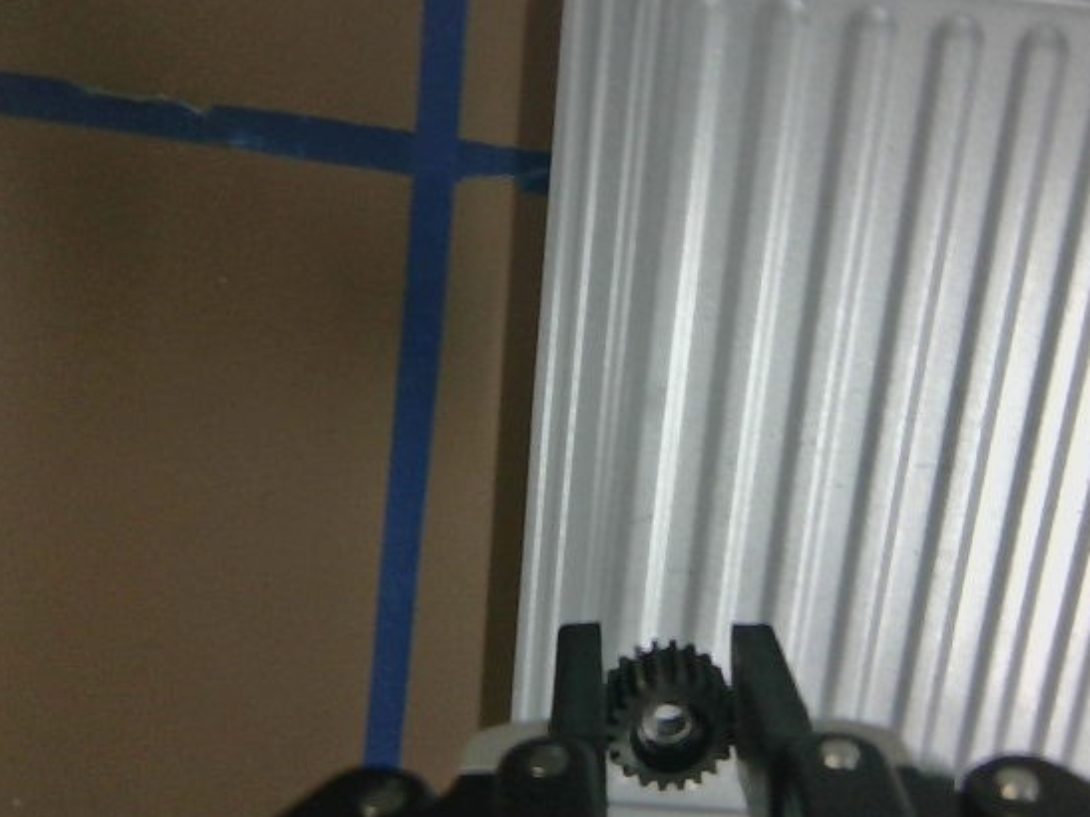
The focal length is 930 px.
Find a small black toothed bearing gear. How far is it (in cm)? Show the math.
Location: (666, 692)
Opposite edges: (608, 718), (729, 712)
Span in the image = sqrt((729 - 608)^2 + (718 - 712)^2) = 121 px
Actual span ≈ 1.8 cm
Depth = focal length * actual span / span in the image = 930 * 1.8 / 121 = 13.8 cm
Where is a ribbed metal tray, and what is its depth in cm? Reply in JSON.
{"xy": [883, 397], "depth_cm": 23.7}
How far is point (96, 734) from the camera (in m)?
0.256
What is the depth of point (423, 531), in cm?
24.4
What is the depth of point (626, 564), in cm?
24.6
